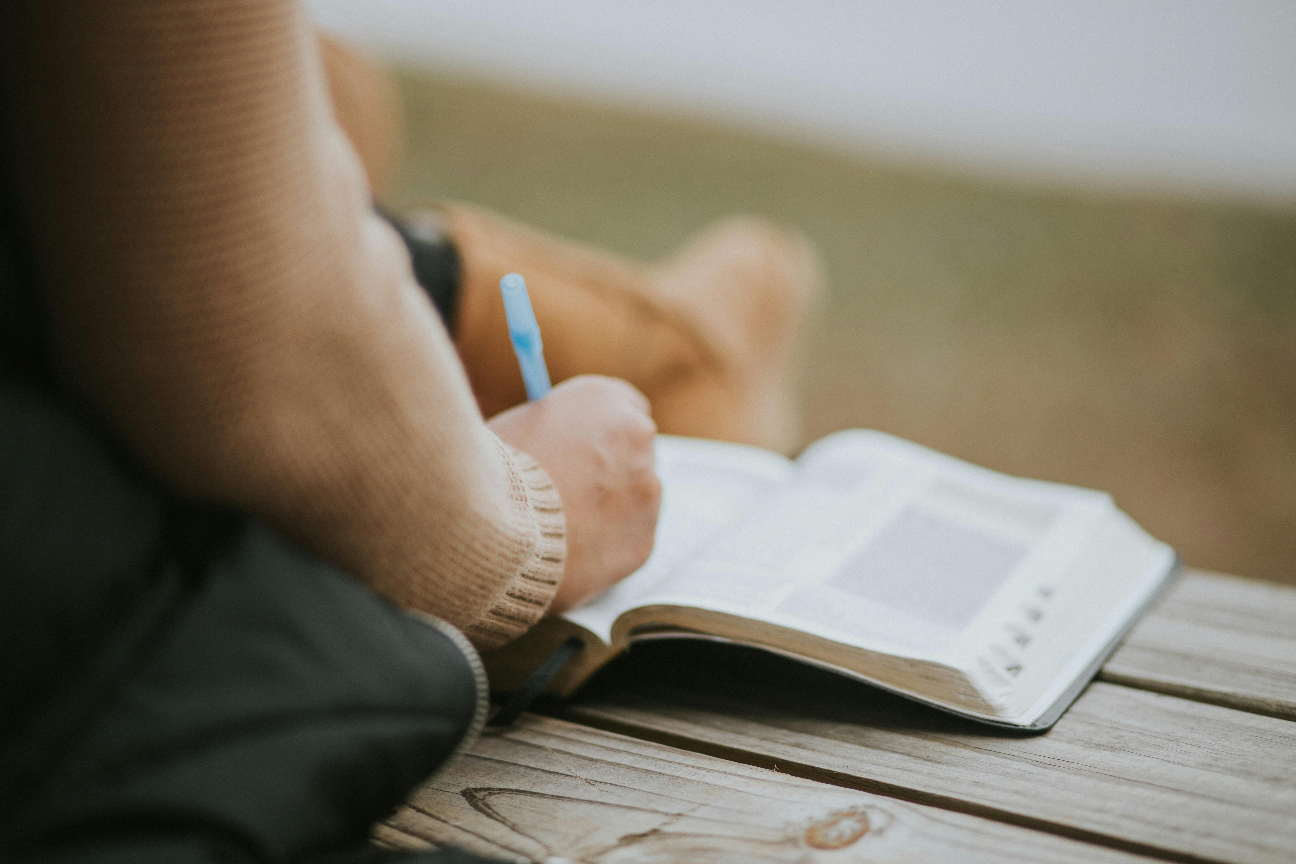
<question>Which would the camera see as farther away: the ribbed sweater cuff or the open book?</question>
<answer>The open book</answer>
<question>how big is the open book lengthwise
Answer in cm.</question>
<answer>32.0 centimeters</answer>
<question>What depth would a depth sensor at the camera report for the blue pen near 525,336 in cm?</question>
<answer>57.9 centimeters</answer>
